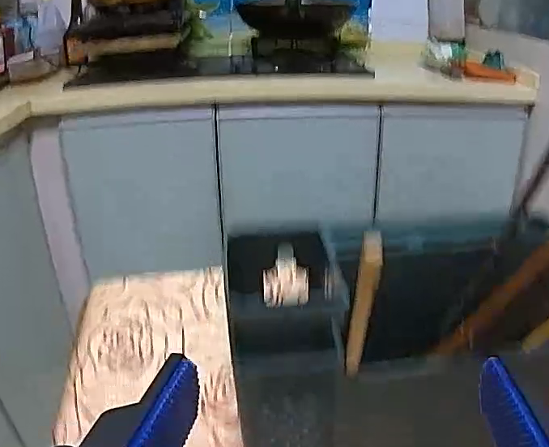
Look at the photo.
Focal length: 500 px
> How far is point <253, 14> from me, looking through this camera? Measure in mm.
1174 mm.
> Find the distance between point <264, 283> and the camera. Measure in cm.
30.1 cm.
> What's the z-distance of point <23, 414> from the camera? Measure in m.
0.908 m.
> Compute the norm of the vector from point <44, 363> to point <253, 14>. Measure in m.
0.984 m.
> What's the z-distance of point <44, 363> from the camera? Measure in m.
1.070 m.
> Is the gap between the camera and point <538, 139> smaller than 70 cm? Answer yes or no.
No.
